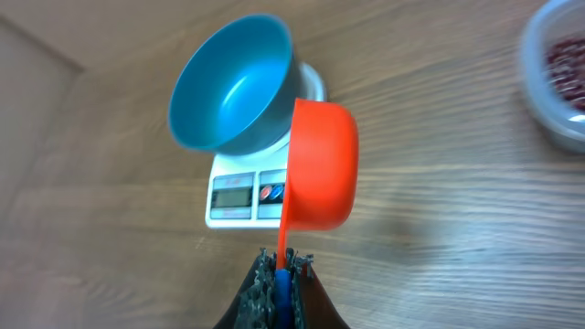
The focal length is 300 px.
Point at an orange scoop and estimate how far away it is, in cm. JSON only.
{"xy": [322, 170], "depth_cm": 11.2}
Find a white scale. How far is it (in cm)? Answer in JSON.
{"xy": [249, 176], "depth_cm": 35.4}
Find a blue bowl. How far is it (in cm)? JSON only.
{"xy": [236, 91], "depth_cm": 39.5}
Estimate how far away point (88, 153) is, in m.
0.65
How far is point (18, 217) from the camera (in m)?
0.70
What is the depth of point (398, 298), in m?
0.25
